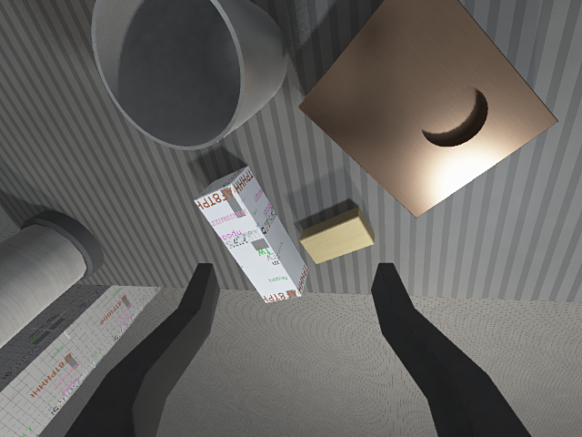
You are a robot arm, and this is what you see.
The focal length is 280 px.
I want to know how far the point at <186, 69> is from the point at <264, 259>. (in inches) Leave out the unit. 5.7
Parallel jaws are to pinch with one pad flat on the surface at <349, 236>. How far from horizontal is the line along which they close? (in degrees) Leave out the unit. 90
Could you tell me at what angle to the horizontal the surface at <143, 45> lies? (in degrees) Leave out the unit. 88
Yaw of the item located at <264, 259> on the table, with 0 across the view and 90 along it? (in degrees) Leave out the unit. 62
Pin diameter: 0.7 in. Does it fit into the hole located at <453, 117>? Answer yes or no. yes
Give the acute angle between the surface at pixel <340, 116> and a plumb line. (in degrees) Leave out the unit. 90
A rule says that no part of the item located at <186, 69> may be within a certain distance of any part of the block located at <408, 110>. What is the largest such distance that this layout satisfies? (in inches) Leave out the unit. 0.7
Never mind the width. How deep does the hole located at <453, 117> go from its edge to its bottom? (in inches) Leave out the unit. 0.4
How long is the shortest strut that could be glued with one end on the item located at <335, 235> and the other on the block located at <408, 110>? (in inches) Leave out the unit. 1.3
